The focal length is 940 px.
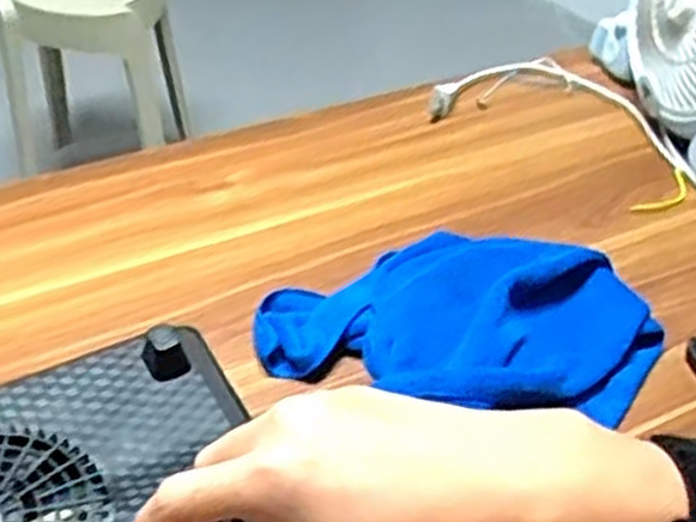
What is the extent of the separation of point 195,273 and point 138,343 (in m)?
0.125

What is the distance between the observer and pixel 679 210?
0.827m

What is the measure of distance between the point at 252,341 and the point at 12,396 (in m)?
0.161

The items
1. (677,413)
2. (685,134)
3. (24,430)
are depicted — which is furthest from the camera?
(685,134)

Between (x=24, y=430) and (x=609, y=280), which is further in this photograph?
(x=609, y=280)

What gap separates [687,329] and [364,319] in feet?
0.833

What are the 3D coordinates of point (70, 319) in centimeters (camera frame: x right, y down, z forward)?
(-20.1, 4.3, 69.8)

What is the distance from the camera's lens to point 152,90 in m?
1.699

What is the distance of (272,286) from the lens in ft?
2.338

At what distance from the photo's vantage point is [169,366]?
58.2 centimetres

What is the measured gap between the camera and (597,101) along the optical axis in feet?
3.005

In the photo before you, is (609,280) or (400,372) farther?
(609,280)

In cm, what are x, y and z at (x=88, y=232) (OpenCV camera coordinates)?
(-19.6, -2.0, 73.3)

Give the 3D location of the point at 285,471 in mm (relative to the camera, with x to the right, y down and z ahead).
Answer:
(-21, 70, 312)

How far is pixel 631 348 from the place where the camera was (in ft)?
2.124

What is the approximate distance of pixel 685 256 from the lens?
76.6 cm

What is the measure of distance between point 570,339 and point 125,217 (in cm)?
35.2

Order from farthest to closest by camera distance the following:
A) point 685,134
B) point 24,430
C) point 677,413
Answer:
1. point 685,134
2. point 677,413
3. point 24,430

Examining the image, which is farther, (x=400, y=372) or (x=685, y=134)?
(x=685, y=134)

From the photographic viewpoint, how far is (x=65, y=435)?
0.550 metres

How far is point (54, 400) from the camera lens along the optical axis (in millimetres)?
568

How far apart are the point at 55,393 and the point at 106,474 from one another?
0.069m

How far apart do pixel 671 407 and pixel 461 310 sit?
179 millimetres
